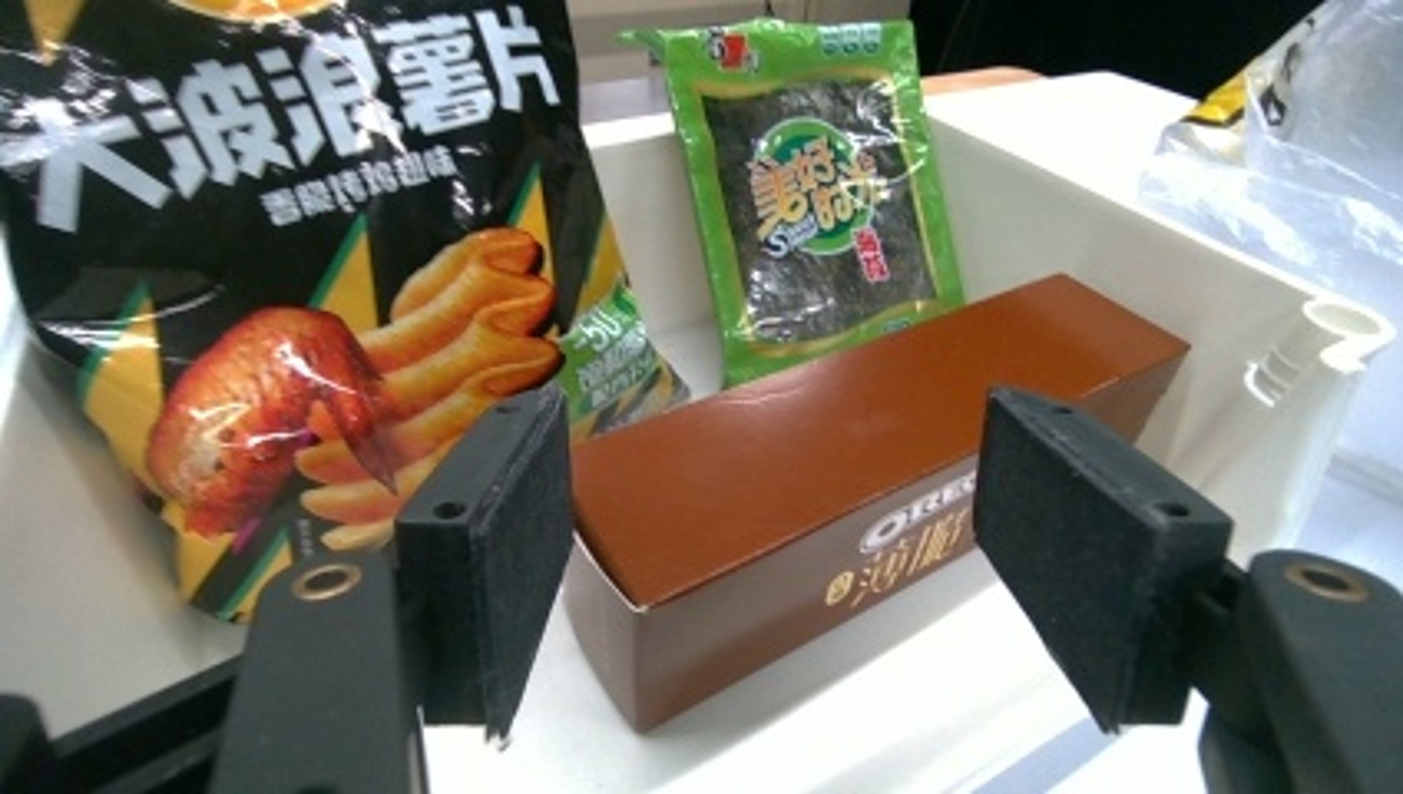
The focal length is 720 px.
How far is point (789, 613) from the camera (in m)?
0.171
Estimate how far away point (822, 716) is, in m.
0.176
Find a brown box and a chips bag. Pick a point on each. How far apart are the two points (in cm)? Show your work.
Brown box: at (772, 504), depth ~ 15.7 cm
Chips bag: at (312, 249), depth ~ 15.7 cm
Offset across the image ~ 11.5 cm
Depth offset = 15.7 - 15.7 = 0.0 cm
Straight-line distance = sqrt(offset across the image**2 + depth offset**2) = sqrt(11.5**2 + 0.0**2) = 11.5 cm
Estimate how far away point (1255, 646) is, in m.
0.059
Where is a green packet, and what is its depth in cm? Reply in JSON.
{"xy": [795, 94], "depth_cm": 25.7}
